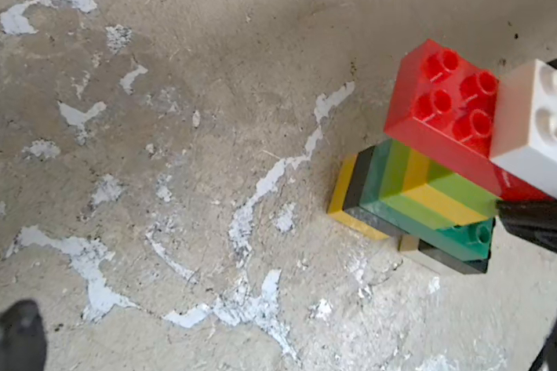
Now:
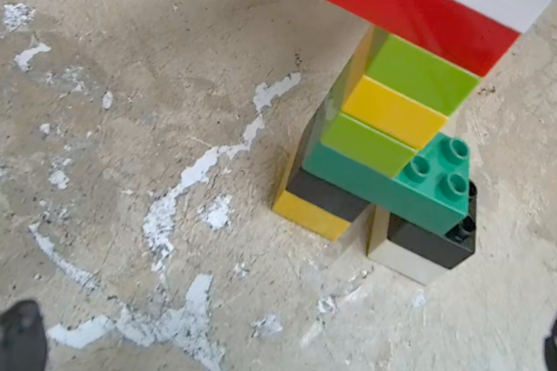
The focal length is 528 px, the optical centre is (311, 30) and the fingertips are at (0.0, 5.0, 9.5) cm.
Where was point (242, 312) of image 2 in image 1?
[302, 299]
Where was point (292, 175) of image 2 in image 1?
[345, 197]
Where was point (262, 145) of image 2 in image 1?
[320, 156]
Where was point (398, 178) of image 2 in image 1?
[434, 231]
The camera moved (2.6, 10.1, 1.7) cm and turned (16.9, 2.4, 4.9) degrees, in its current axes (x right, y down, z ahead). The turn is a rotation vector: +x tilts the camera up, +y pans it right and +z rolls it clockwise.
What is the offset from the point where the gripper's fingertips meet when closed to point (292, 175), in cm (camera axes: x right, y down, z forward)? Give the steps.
In image 1: (345, 197)
Lens distortion: small
Without the rotation = (345, 197) rotated by (-16.9, -2.4, -4.9) degrees = (350, 388)
Parallax in y = 388 - 175 = 213 px
Pixels from centre = 388 - 30 = 358 px
Depth = (focal length * move down - pixels from centre * move ahead) / parallax = (528 * 10.1 - 358 * 1.7) / 213 = (5332.8 - 608.6) / 213 = 4724.2 / 213 = 22.2 cm
Right of the camera ~ -0.8 cm
Down from the camera ~ 5.7 cm
Offset = (right, down, depth) - fingertips = (-0.8, 5.7, 22.2) - (0.0, 5.0, 9.5) = (-0.8, 0.7, 12.7) cm
Is that point where the fingertips would close? no
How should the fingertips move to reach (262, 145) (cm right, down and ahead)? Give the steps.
In image 1: (320, 156)
Lens distortion: small
Without the rotation = (320, 156) rotated by (-16.9, -2.4, -4.9) degrees = (317, 338)
Parallax in y = 338 - 145 = 193 px
Pixels from centre = 338 - 30 = 308 px
Depth = (focal length * move down - pixels from centre * move ahead) / parallax = (528 * 10.1 - 308 * 1.7) / 193 = (5332.8 - 523.6) / 193 = 4809.2 / 193 = 24.9 cm
Right of the camera ~ -2.3 cm
Down from the camera ~ 5.1 cm
Offset = (right, down, depth) - fingertips = (-2.3, 5.1, 24.9) - (0.0, 5.0, 9.5) = (-2.3, 0.1, 15.4) cm
Is that point where the fingertips would close? no
